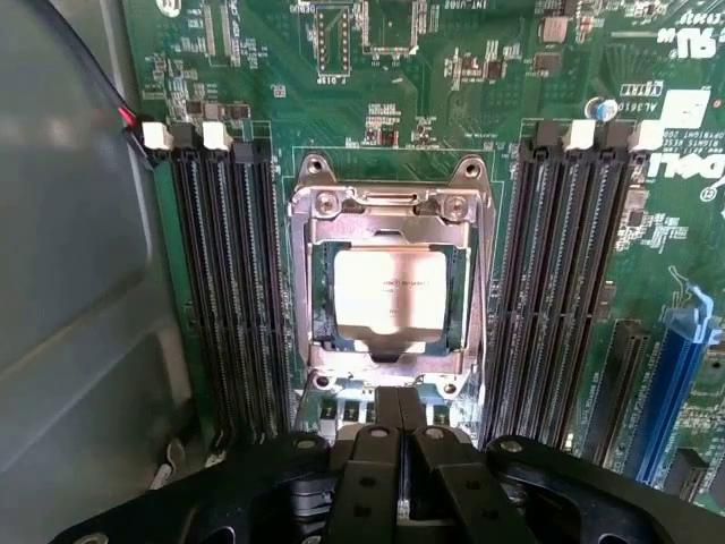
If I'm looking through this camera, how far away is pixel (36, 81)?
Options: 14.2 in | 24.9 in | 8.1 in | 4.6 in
4.6 in
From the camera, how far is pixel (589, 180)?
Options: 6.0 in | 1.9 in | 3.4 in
6.0 in
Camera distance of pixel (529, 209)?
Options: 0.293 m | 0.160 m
0.160 m
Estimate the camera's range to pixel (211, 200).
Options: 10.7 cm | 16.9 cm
16.9 cm
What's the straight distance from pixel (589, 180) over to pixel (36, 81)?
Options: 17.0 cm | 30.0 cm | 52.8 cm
17.0 cm
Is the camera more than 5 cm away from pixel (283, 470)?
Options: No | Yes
Yes
